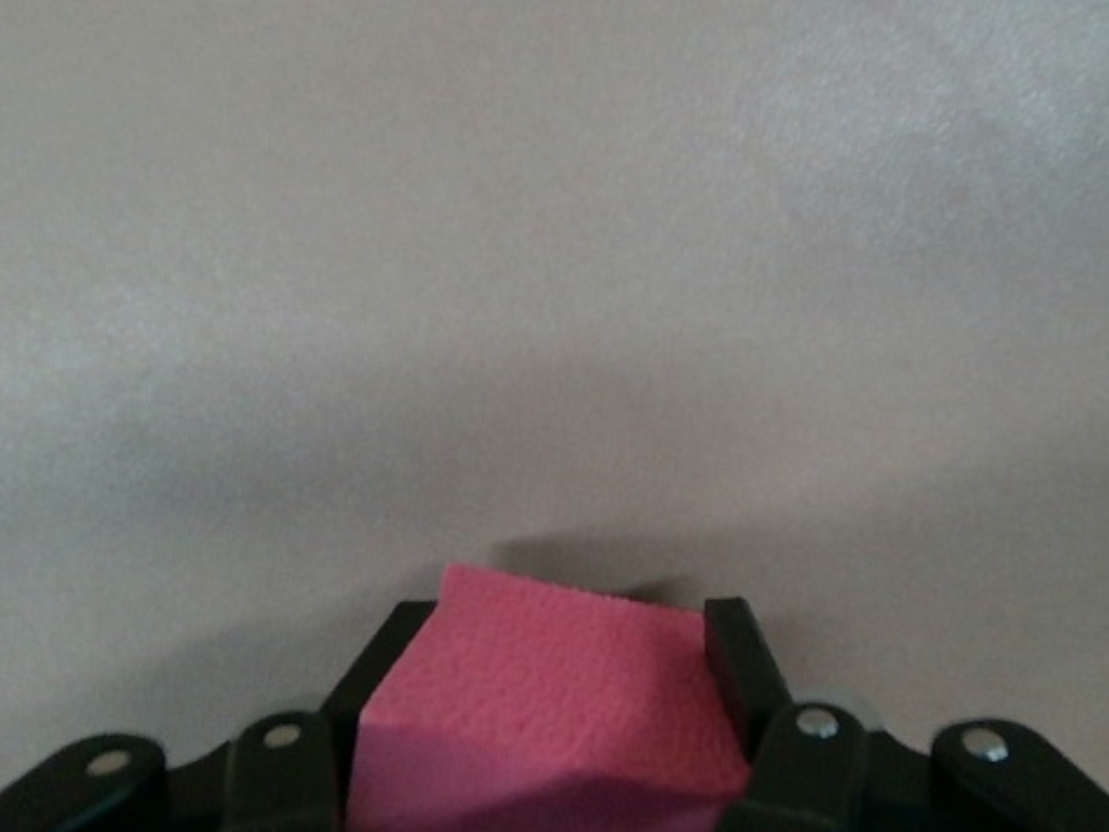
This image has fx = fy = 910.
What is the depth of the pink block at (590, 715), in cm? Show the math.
Actual span ≈ 5.0 cm
Edges: (363, 715), (722, 715)
Apparent span = 722 - 363 = 359 px
Depth = focal length · actual span / apparent span = 910 · 5.0 / 359 = 12.7 cm
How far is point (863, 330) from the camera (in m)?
0.178
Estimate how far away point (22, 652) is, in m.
0.183
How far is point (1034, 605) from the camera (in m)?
0.180
